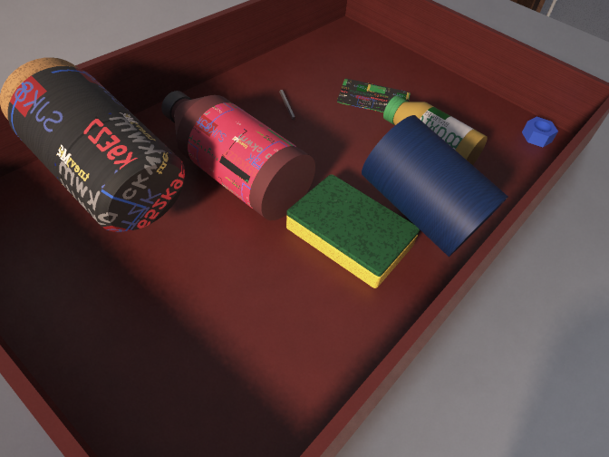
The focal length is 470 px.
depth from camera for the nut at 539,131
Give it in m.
approx. 0.538 meters
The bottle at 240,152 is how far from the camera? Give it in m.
approx. 0.414 meters
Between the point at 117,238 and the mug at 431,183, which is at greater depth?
the point at 117,238
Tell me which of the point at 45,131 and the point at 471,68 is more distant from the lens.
the point at 471,68
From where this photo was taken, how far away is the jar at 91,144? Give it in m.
approx. 0.349 meters
